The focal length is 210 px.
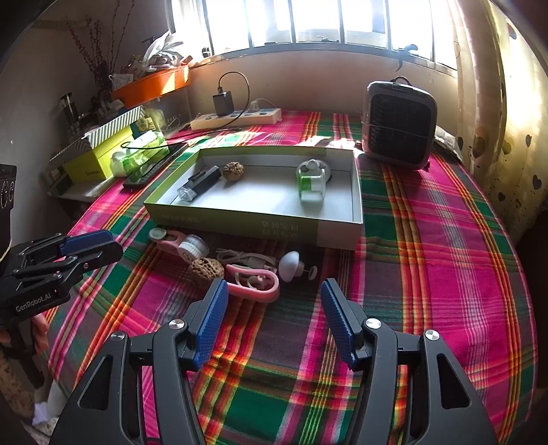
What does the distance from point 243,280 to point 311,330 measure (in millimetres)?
67

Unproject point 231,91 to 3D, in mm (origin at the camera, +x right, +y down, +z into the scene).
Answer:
(-134, -455, 576)

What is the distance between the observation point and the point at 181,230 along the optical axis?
234 mm

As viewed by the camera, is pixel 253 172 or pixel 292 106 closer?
pixel 253 172

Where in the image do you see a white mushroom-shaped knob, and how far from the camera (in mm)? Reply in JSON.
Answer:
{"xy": [290, 265], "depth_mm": 160}

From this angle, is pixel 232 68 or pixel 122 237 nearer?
pixel 122 237

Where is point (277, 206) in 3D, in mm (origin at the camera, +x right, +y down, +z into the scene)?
(5, -26, 240)

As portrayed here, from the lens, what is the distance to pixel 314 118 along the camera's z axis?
0.484 metres

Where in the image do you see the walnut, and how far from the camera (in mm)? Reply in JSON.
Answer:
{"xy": [206, 269], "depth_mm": 160}

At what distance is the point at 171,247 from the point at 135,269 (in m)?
0.058

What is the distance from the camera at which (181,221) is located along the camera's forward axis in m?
0.221

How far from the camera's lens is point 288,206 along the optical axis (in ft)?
0.784

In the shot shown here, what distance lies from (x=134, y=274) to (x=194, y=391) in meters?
0.141

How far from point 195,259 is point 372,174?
258 millimetres

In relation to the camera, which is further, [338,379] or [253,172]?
[253,172]

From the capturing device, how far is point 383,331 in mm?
68

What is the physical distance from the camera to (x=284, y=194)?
0.255 m

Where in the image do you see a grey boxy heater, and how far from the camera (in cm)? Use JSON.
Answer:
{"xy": [399, 124], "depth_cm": 23.5}

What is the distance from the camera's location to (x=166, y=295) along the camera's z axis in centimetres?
17.3

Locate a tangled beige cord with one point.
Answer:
(239,256)

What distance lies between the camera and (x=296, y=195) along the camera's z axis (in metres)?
0.251
